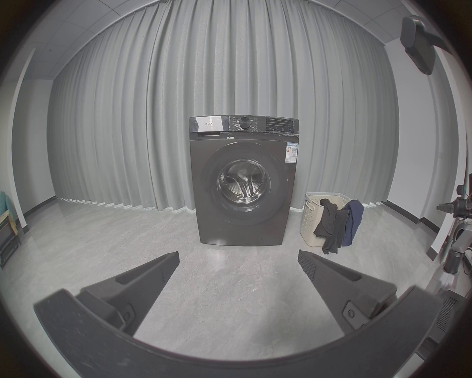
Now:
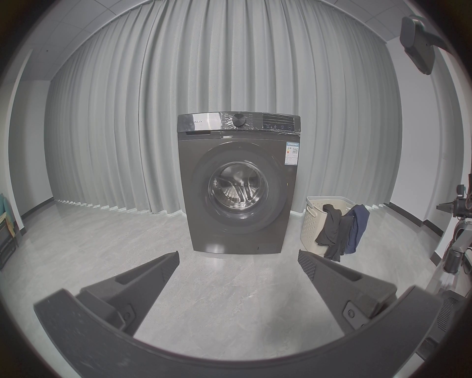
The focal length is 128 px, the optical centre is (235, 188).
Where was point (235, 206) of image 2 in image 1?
[240, 201]
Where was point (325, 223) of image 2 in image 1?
[322, 216]
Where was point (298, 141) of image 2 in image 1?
[297, 141]
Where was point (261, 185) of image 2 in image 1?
[263, 182]
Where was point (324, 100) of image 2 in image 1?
[322, 102]
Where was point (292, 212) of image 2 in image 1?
[292, 208]
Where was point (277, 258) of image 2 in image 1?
[278, 249]
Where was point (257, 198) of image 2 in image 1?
[259, 194]
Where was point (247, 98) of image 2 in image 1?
[250, 100]
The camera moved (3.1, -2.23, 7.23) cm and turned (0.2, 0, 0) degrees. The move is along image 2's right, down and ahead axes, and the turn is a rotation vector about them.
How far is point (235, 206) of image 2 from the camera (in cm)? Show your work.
In image 1: (240, 201)
Lens distortion: small
Corrected for the turn = (240, 201) rotated by (-0.2, 0, 0) degrees = (240, 201)
Parallax in x = 240 - 235 = 5 px, too small to triangulate
Depth by eye ≈ 69.8 cm
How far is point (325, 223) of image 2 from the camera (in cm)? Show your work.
In image 1: (322, 216)
Lens distortion: too large to triangulate
Depth by eye ≈ 62.3 cm
